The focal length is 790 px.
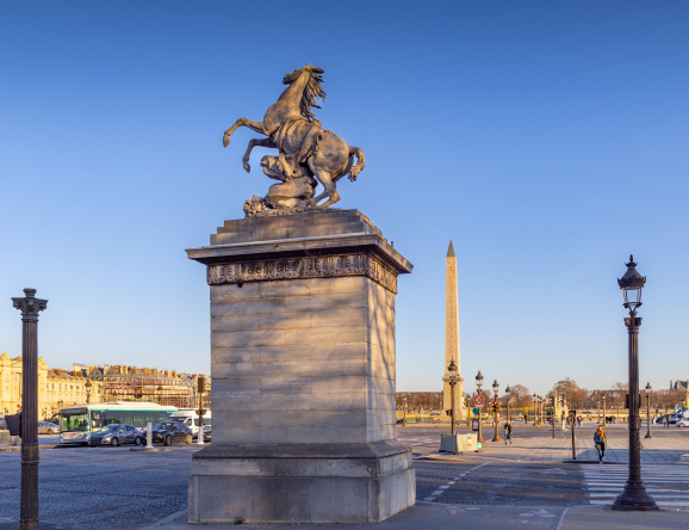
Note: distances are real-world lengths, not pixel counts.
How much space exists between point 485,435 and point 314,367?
48.9 meters

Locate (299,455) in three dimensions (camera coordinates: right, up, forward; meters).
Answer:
(-0.73, -3.12, 13.01)

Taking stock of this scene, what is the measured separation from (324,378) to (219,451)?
2.20m

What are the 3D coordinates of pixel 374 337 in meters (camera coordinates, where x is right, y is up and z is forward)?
(0.53, -1.26, 13.79)

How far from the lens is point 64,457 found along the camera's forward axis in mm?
34696

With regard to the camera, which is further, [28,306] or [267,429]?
[267,429]

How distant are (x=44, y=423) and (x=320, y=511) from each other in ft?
237

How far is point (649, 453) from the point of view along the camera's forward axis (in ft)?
120

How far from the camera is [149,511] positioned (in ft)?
54.3

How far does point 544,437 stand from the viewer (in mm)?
55817

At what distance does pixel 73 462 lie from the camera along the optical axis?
3138cm

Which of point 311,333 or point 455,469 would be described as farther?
point 455,469

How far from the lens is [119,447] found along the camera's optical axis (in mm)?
47117

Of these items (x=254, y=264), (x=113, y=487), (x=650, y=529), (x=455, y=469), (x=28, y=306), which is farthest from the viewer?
(x=455, y=469)

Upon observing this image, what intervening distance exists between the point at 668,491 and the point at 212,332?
1235 cm

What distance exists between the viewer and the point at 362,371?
13128 millimetres

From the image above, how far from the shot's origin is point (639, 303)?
1541 centimetres

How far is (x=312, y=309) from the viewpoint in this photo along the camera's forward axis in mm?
13621

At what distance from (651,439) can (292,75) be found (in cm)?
4355

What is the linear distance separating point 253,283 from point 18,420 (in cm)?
520

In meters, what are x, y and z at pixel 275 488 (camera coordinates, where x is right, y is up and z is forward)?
(-1.12, -3.67, 12.99)

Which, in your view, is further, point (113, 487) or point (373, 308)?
point (113, 487)

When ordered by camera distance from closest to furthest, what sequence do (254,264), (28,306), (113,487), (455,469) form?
(28,306), (254,264), (113,487), (455,469)
